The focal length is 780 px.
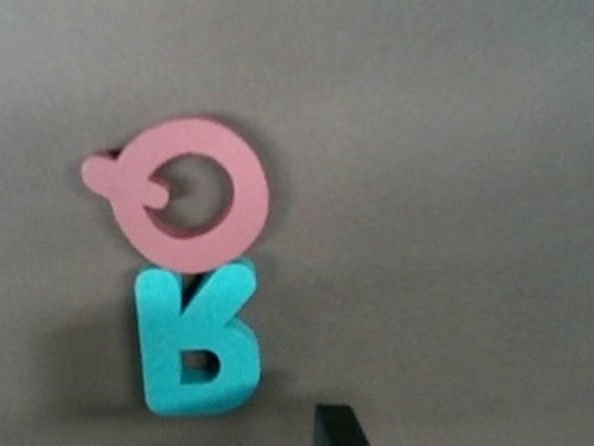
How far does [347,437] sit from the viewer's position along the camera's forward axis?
14.5cm

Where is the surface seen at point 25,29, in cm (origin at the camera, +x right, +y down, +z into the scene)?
(-5.5, -4.0, 15.0)

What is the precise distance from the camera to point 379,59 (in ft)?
0.520

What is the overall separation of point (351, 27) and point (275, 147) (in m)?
0.029

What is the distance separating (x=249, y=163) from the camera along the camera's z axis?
0.156 metres

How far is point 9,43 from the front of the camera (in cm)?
15.1

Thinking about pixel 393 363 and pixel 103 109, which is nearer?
pixel 103 109

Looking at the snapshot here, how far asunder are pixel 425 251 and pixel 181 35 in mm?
68

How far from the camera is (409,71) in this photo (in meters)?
0.160

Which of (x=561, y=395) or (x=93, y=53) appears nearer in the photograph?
(x=93, y=53)

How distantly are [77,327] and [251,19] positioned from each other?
7.6 centimetres

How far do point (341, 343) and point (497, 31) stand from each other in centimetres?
7.2

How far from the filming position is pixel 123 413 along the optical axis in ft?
0.570

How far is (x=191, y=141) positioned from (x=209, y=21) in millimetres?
25

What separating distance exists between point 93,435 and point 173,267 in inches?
1.81

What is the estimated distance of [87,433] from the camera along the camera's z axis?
0.174m

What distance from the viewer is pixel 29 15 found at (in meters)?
0.149

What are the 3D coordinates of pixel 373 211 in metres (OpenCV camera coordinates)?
(0.015, -0.003, 0.167)

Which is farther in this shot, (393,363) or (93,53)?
(393,363)

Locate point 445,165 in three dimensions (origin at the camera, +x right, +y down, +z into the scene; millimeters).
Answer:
(30, -12, 165)

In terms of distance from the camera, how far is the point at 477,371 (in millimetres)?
178
